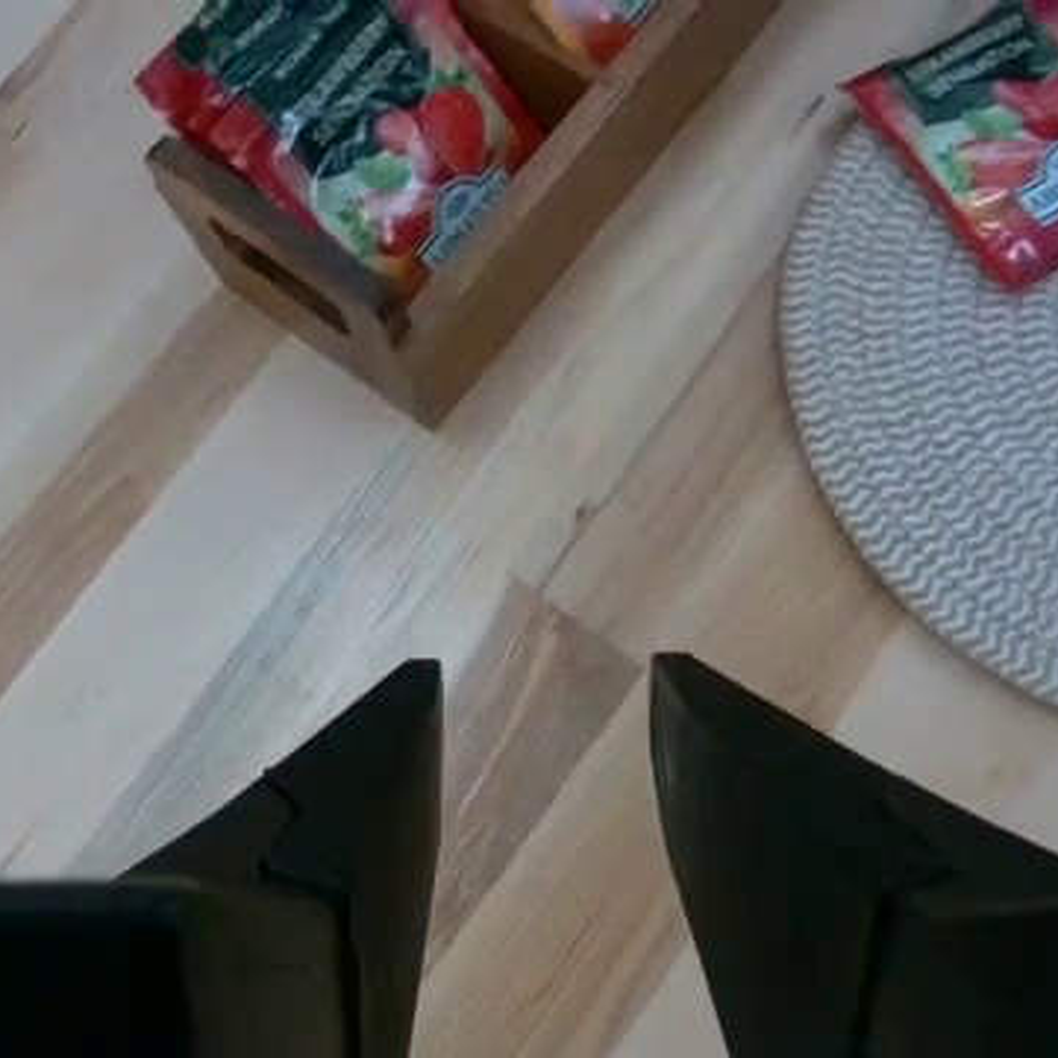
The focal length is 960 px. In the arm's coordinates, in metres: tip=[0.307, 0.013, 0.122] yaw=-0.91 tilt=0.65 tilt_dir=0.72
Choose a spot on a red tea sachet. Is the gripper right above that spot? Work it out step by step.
Red tea sachet: pixel (1041, 145)
Where the gripper would land: (534, 773)
Gap right in the image: about 0.132 m
Gap up in the image: about 0.152 m
Image right, in the arm's axes = (cos(yaw), sin(yaw)) = (cos(-0.91), sin(-0.91)) = (0.614, -0.790)
Image up, in the arm's axes = (-sin(yaw), cos(yaw)) = (0.790, 0.614)
Move = gap right * image right + gap up * image up = 0.132 * (0.614, -0.790) + 0.152 * (0.790, 0.614) = (0.201, -0.011) m
New position = tip + move = (0.307, 0.013) + (0.201, -0.011) = (0.508, 0.002) m
Distance to move = sqrt(0.201^2 + (-0.011)^2) = 0.201 m
Lined up (within 0.02 m)? 0.201 >= 0.02, so no
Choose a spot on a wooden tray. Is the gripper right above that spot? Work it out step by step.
Wooden tray: pixel (415, 348)
Where the gripper would land: (534, 773)
Gap right in the image: about -0.025 m
Gap up in the image: about 0.089 m
Image right, in the arm's axes = (cos(yaw), sin(yaw)) = (cos(-0.91), sin(-0.91)) = (0.614, -0.790)
Image up, in the arm's axes = (-sin(yaw), cos(yaw)) = (0.790, 0.614)
Move = gap right * image right + gap up * image up = -0.025 * (0.614, -0.790) + 0.089 * (0.790, 0.614) = (0.055, 0.074) m
New position = tip + move = (0.307, 0.013) + (0.055, 0.074) = (0.362, 0.087) m
Distance to move = sqrt(0.055^2 + 0.074^2) = 0.092 m
Lined up (within 0.02 m)? 0.092 >= 0.02, so no
